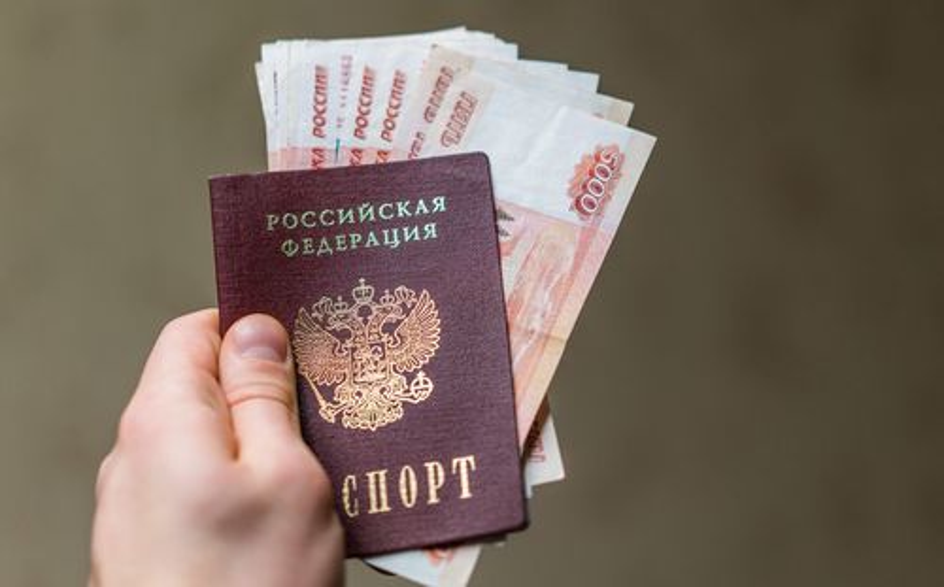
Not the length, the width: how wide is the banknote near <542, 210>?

7.0 centimeters

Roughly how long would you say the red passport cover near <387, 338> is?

12.5 centimeters

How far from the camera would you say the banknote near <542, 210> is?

51.0 centimeters

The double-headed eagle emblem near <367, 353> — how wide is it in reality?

4.8 centimeters

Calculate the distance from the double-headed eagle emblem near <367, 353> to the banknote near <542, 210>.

7.8 centimeters

